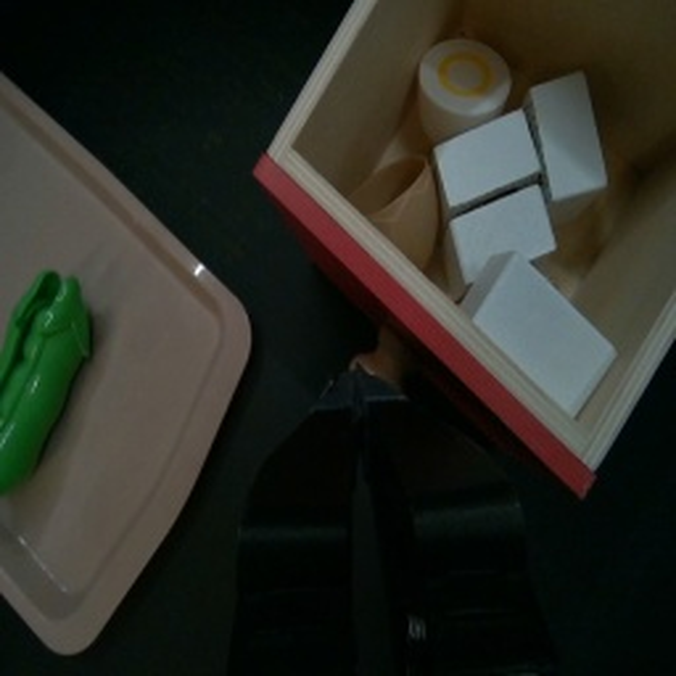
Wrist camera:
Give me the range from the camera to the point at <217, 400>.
19.6 cm from the camera.
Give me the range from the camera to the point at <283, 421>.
20.0 cm from the camera.
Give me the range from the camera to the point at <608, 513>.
18.2 cm from the camera.
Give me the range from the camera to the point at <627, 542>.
18.0 cm from the camera.
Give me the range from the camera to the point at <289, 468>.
8.4 cm from the camera.
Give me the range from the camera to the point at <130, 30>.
24.2 cm from the camera.
